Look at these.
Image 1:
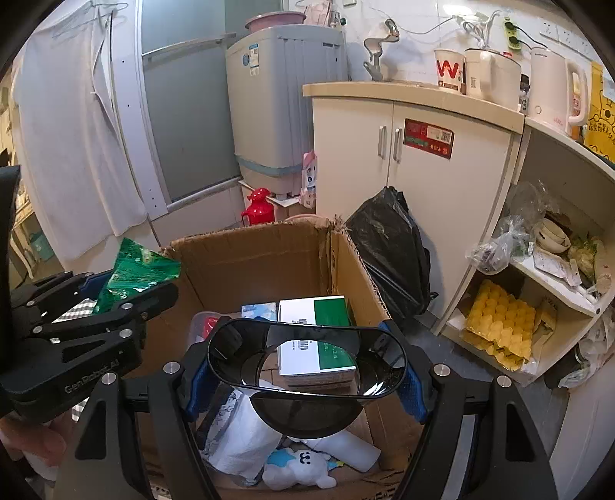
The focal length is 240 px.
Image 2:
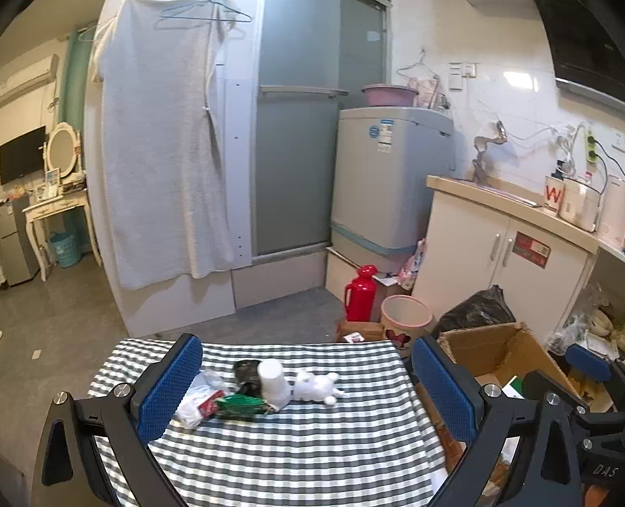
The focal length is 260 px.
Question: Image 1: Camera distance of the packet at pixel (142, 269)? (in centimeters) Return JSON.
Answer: {"estimate_cm": 14.7}

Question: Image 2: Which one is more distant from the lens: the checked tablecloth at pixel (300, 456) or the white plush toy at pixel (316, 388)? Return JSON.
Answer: {"estimate": "white plush toy"}

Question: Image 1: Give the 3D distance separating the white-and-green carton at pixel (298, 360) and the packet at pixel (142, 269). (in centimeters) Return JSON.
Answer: {"estimate_cm": 16.2}

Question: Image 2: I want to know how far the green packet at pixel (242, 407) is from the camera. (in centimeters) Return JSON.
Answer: {"estimate_cm": 28.8}

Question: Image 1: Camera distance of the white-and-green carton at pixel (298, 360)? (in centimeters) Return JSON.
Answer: {"estimate_cm": 21.7}

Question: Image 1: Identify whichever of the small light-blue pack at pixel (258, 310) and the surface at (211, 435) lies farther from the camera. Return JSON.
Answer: {"estimate": "small light-blue pack at pixel (258, 310)"}

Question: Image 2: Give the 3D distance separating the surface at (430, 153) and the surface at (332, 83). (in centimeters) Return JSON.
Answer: {"estimate_cm": 65.7}

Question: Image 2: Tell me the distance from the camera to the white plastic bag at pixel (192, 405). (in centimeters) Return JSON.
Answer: {"estimate_cm": 27.8}

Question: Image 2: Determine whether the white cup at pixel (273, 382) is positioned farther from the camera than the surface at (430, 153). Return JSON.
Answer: {"estimate": false}

